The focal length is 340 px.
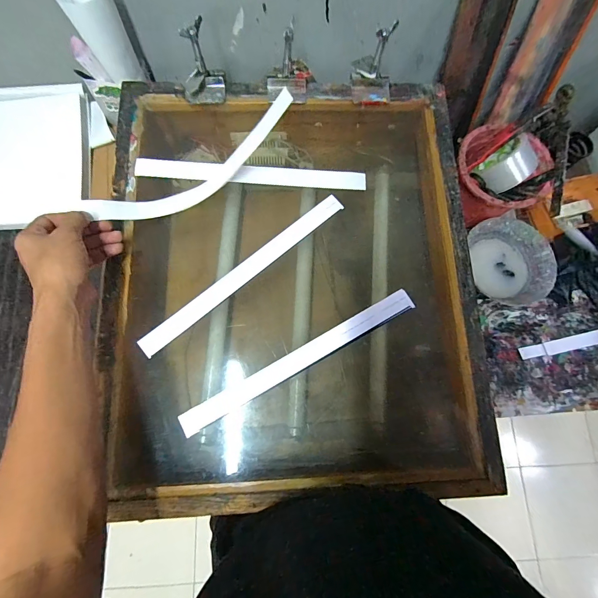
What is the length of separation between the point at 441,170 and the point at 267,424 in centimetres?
46.0

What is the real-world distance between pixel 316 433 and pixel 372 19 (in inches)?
26.40

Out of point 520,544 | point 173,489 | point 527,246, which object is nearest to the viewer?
point 173,489

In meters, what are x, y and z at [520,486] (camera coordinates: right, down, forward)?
(0.842, 0.713, 1.287)

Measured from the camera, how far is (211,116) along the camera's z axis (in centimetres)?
58.2

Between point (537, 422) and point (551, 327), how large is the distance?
113.7 cm

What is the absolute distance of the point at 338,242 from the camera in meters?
0.596

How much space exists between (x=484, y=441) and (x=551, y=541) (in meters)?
1.457

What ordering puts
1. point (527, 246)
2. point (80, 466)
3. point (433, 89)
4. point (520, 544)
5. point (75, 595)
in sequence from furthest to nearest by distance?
point (520, 544), point (527, 246), point (433, 89), point (80, 466), point (75, 595)

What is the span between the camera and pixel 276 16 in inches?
21.26

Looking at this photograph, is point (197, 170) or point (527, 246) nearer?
point (197, 170)

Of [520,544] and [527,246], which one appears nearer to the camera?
[527,246]

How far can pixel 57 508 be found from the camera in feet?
0.880

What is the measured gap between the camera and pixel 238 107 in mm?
519

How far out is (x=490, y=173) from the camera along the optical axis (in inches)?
22.22

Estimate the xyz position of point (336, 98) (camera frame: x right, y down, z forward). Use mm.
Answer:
(58, -313, 527)

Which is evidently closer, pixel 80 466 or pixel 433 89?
pixel 80 466

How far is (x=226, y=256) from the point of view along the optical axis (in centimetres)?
55.7

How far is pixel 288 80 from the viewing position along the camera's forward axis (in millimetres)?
507

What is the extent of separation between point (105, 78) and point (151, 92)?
14.0cm

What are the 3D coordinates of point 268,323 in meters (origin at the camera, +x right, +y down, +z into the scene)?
(-0.051, 0.041, 0.564)

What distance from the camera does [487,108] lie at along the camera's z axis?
2.055 ft

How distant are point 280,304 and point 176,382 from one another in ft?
0.681
